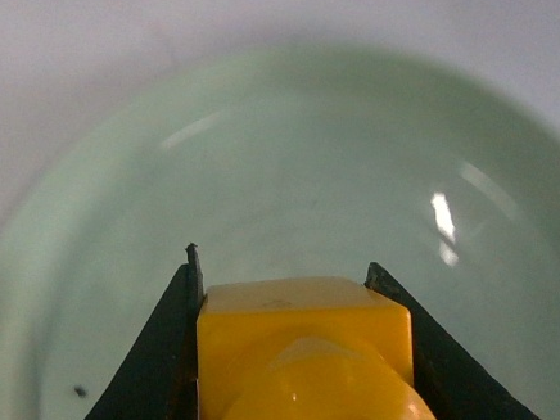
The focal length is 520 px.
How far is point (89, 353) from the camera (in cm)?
13.6
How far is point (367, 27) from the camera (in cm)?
16.8
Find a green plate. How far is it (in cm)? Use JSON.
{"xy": [298, 161], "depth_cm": 15.1}
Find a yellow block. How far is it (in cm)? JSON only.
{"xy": [305, 357], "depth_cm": 6.7}
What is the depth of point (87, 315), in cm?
13.8
